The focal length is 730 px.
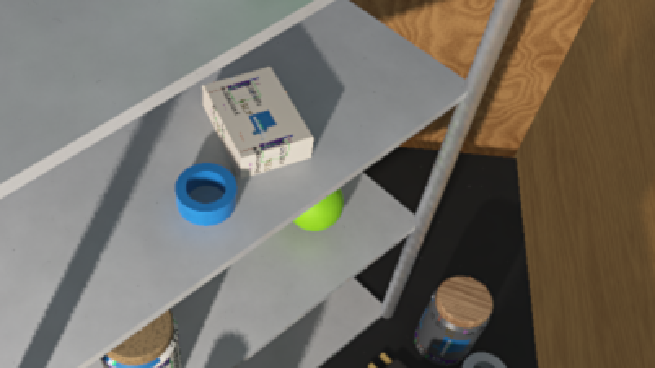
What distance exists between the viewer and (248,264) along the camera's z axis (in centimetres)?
79.4

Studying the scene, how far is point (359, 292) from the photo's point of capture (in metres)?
1.033

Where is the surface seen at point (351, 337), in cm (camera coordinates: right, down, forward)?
(2.8, 20.7, 98.8)

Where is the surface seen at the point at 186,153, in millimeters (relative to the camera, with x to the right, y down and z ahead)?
(-120, -25, 610)

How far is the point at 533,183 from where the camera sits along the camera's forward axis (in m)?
2.152

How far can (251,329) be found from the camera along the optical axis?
0.747 metres

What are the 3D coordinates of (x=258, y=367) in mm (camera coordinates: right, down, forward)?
(-92, 241, 944)

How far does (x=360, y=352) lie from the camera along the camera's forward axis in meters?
0.987

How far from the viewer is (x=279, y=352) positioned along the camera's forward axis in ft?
3.153

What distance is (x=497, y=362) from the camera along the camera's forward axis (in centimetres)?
98.3

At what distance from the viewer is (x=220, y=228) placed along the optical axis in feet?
1.862

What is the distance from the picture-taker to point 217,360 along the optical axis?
28.37 inches
